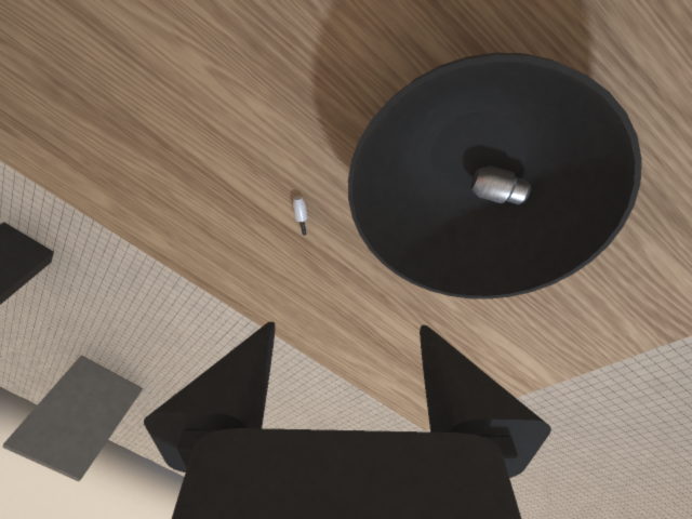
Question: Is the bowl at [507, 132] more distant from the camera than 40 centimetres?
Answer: no

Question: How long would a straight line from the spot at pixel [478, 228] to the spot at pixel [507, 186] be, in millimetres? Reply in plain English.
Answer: The distance from the spot at pixel [478, 228] to the spot at pixel [507, 186] is 48 millimetres.

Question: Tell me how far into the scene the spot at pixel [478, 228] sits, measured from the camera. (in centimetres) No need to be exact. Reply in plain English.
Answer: The range from the camera to the spot at pixel [478, 228] is 31 centimetres.

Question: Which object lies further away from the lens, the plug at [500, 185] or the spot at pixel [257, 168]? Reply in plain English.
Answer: Checking the plug at [500, 185] against the spot at pixel [257, 168], the farther from the camera turns out to be the spot at pixel [257, 168].

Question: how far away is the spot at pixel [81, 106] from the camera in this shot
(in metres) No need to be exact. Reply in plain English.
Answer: From the lens, the spot at pixel [81, 106] is about 0.34 metres away.

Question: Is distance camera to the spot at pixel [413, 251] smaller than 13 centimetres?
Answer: no

